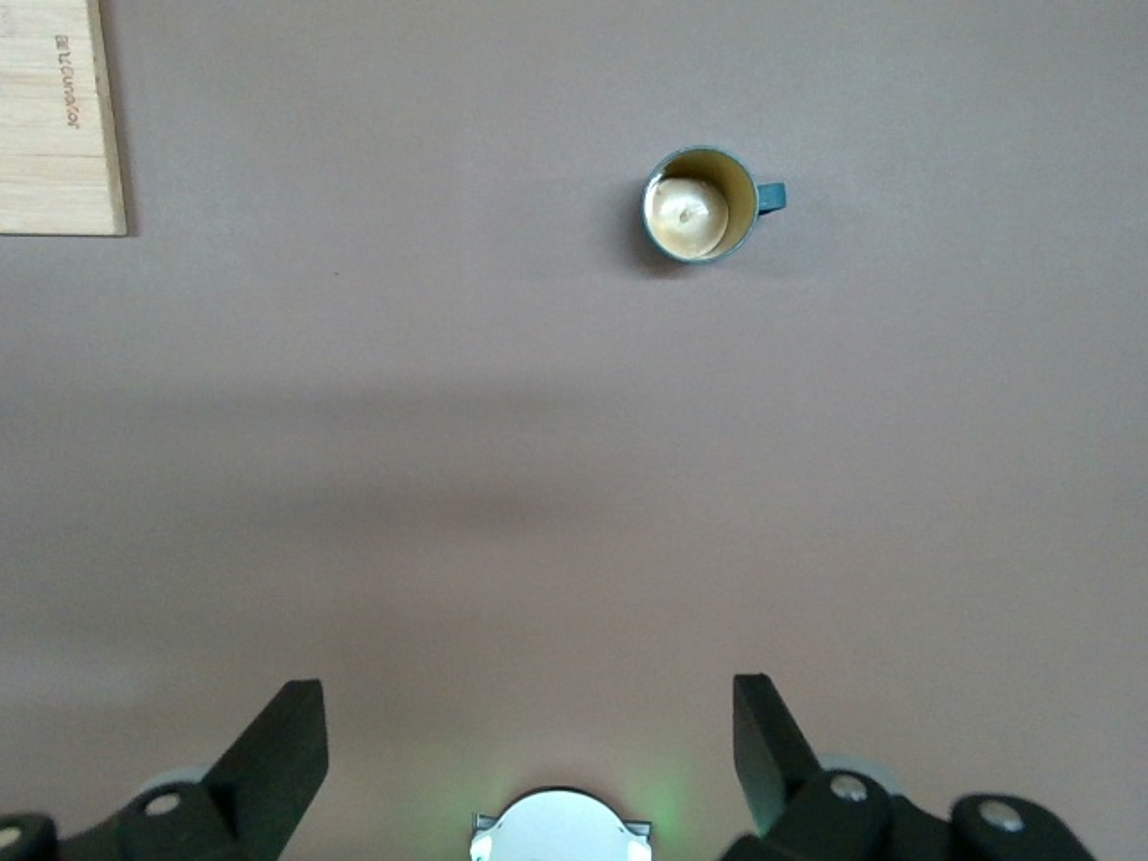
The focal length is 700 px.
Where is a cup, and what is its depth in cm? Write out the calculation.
Location: (704, 201)
Endpoints: (655, 243), (742, 166)
Size in the image = sqrt((742 - 655)^2 + (243 - 166)^2) = 116 px
Real size: about 9.5 cm
Depth = focal length * real size / size in the image = 700 * 9.5 / 116 = 57.3 cm
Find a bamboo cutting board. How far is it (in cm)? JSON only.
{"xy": [58, 130], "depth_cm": 57.4}
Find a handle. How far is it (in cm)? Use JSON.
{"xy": [772, 196], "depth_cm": 53.2}
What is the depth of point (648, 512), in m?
0.642
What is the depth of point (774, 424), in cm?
61.9
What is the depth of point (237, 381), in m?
0.631
